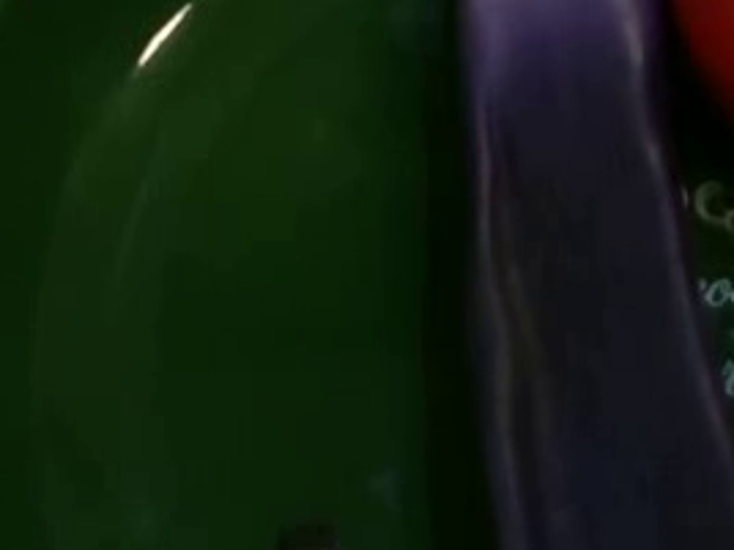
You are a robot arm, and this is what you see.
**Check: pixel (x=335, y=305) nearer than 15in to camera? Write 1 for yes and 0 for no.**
1

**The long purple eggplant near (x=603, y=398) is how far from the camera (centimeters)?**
21.4cm.

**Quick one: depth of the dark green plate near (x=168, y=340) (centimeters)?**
24.9cm.

